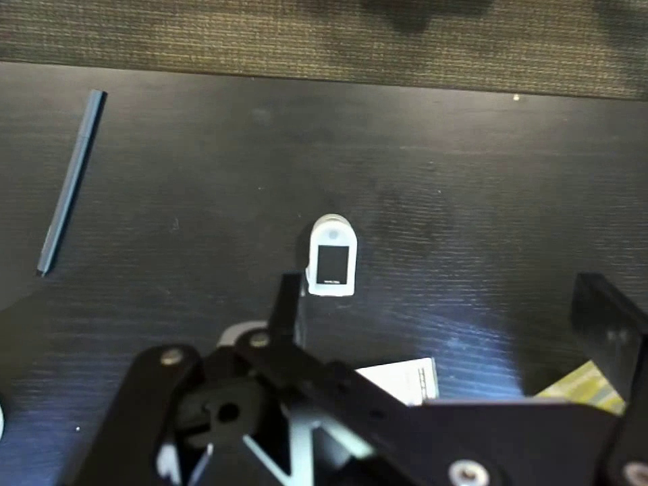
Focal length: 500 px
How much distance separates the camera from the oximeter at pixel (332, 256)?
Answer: 0.374 meters
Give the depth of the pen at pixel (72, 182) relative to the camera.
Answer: 0.401 meters
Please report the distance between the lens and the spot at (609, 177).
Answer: 0.404 meters
